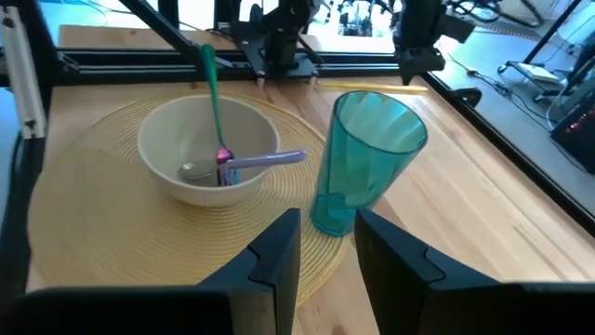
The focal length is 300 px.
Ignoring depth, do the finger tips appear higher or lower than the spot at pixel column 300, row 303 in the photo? In the photo, the finger tips appear higher than the spot at pixel column 300, row 303.
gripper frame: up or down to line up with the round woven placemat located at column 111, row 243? For pointing at the round woven placemat located at column 111, row 243, the required vertical shift in the gripper's own frame is down.
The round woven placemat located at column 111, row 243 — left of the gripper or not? Yes
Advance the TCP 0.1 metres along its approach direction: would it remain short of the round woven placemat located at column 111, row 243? Yes
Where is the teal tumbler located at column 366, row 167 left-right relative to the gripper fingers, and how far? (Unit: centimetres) For the teal tumbler located at column 366, row 167: 4.5 centimetres to the right.
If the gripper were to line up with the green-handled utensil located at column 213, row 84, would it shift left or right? Confirmed: left.
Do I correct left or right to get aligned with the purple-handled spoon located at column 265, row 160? From what I can see, left.
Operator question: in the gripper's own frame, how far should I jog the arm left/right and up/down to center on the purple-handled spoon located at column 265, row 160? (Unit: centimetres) To line the gripper up with the purple-handled spoon located at column 265, row 160 in its own frame, it should move 5.0 centimetres to the left and 4.7 centimetres down.
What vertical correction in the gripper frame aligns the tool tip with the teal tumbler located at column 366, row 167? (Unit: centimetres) The up/down offset of the teal tumbler located at column 366, row 167 from the tool axis, in the gripper's own frame, is 3.7 centimetres down.
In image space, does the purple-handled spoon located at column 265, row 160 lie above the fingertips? Yes.
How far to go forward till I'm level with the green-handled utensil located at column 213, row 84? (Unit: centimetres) Close to 29.2 centimetres.
